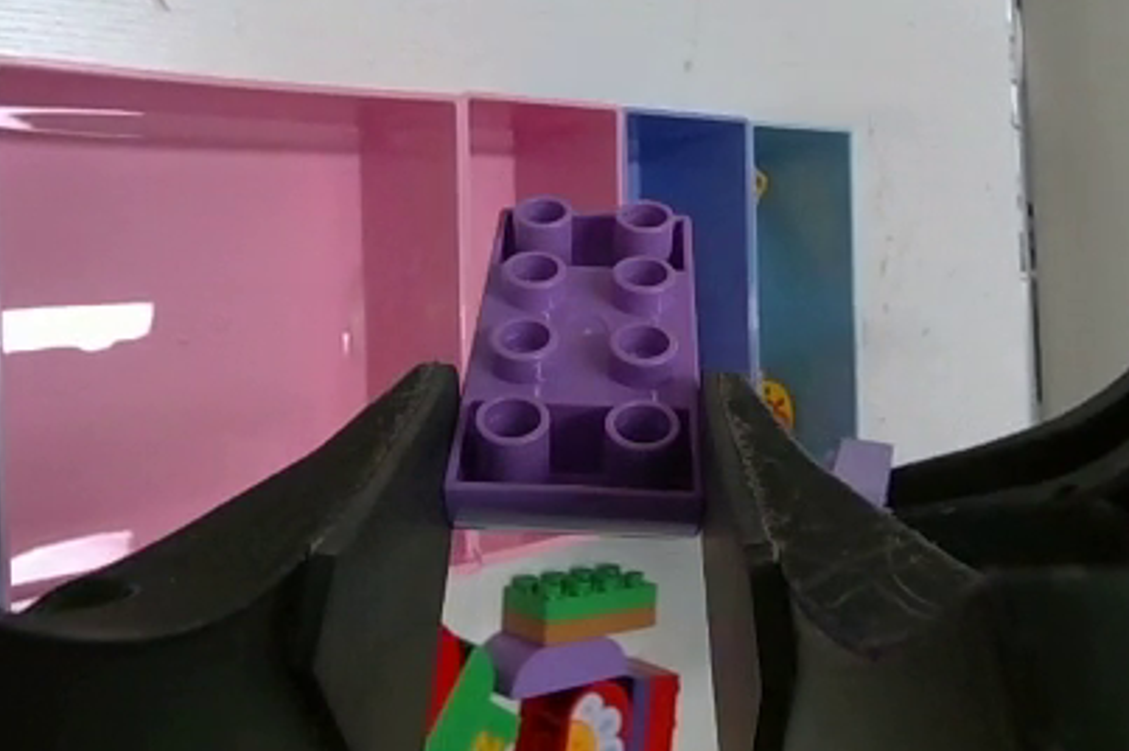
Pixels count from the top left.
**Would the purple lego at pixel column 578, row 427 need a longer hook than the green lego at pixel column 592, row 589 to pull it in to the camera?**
No

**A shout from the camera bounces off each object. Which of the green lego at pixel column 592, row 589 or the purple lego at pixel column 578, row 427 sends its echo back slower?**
The green lego

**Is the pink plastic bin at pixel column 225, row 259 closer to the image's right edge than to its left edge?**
No

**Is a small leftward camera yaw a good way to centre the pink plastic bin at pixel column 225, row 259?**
Yes

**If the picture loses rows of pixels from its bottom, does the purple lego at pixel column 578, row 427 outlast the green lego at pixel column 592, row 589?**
Yes

